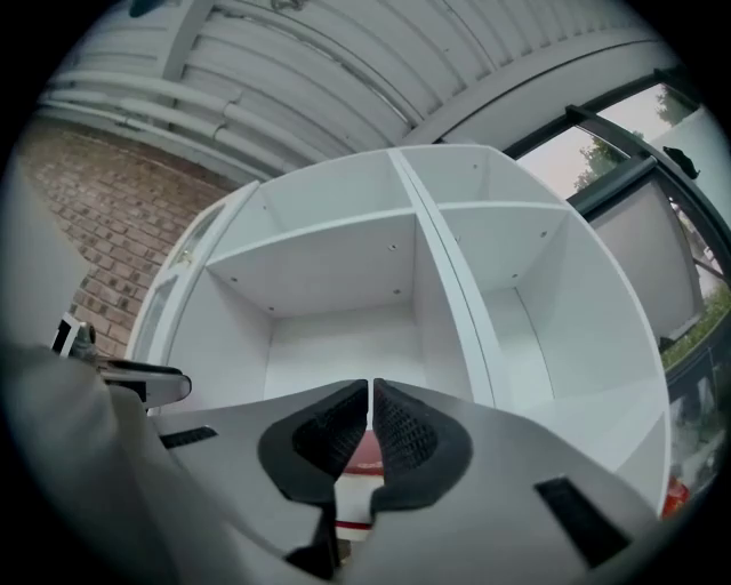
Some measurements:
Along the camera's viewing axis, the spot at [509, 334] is 346 mm out.
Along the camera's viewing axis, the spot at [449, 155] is 400 mm out.
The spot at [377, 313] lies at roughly 434 mm from the camera.
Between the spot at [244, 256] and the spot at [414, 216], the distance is 298 mm.
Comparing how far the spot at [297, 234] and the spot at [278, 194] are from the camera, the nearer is the spot at [297, 234].
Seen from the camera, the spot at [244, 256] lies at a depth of 276 mm.
